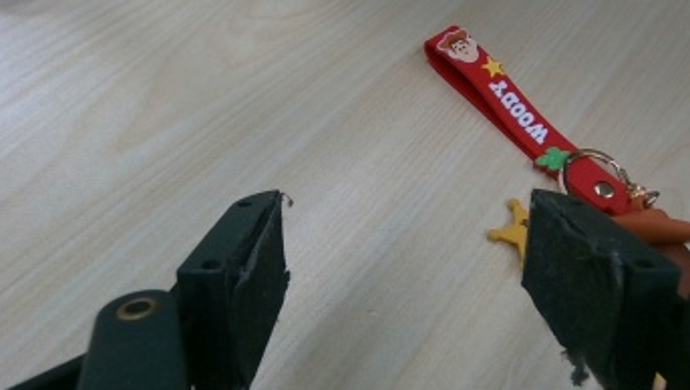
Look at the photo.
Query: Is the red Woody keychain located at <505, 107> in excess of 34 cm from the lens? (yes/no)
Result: No.
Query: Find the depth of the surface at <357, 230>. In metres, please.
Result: 0.158 m.
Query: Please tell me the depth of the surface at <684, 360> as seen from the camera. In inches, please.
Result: 2.4 in.
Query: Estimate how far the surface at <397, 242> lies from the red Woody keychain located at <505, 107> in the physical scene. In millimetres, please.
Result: 74 mm.
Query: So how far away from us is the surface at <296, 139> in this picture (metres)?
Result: 0.176 m.
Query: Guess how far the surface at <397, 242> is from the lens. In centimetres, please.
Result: 15.6 cm.
